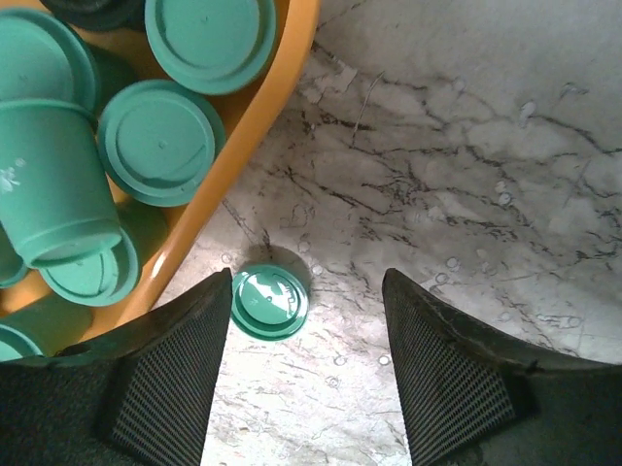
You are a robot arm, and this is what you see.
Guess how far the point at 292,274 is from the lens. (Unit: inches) approximately 6.5 inches
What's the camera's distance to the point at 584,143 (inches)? approximately 5.5 inches
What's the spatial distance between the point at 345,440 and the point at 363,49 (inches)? approximately 7.1 inches
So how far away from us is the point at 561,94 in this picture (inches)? approximately 5.3 inches
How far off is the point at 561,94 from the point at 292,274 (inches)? approximately 4.8 inches
